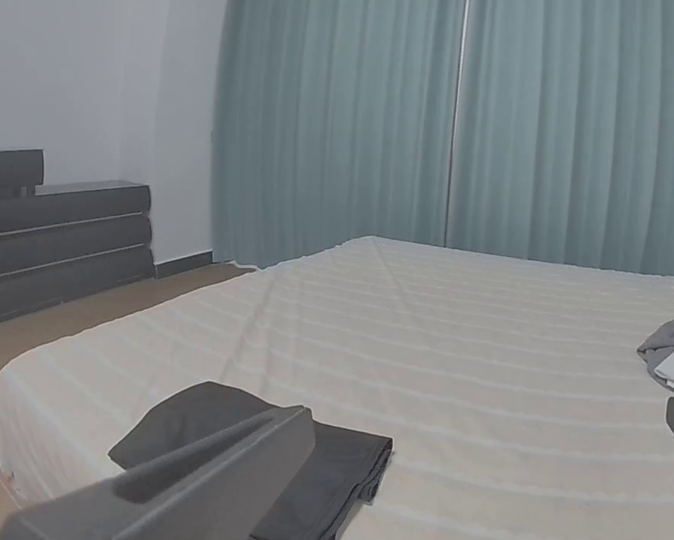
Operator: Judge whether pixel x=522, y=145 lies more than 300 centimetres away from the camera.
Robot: No.
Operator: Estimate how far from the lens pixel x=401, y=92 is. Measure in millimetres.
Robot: About 1845 millimetres.
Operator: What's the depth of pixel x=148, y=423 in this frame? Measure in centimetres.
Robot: About 54 centimetres.
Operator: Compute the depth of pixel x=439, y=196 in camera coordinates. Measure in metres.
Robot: About 1.87 metres.
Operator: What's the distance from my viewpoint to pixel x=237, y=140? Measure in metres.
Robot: About 2.49 metres.
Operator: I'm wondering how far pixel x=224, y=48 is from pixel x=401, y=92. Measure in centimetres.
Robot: About 136 centimetres.
